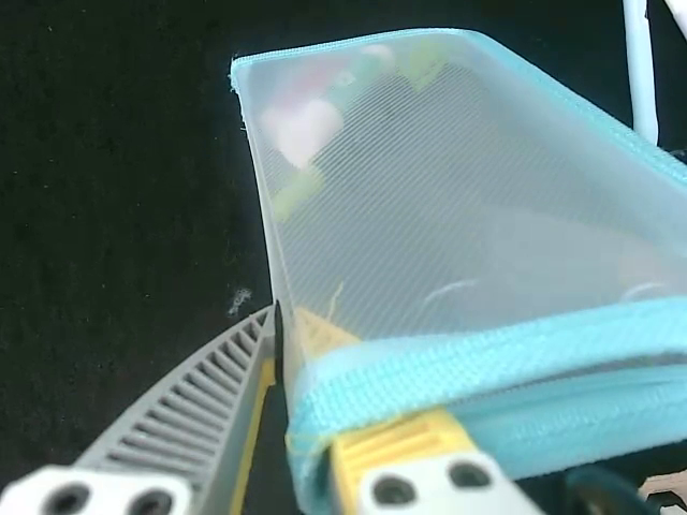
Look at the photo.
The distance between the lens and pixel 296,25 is 26.1 cm.
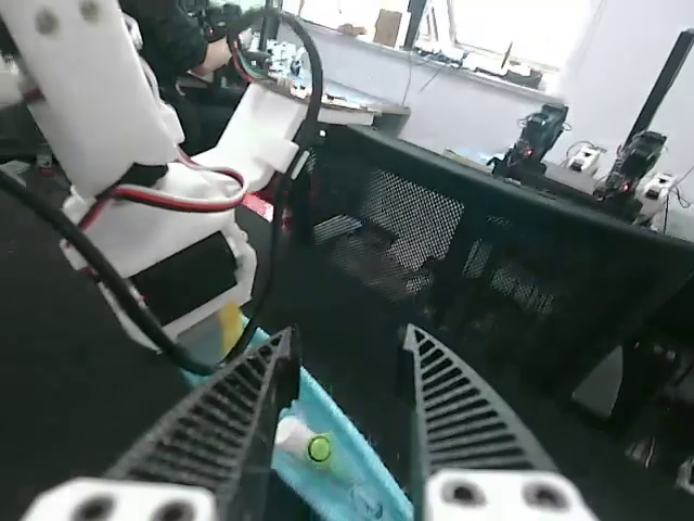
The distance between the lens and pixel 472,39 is 237.5 cm.
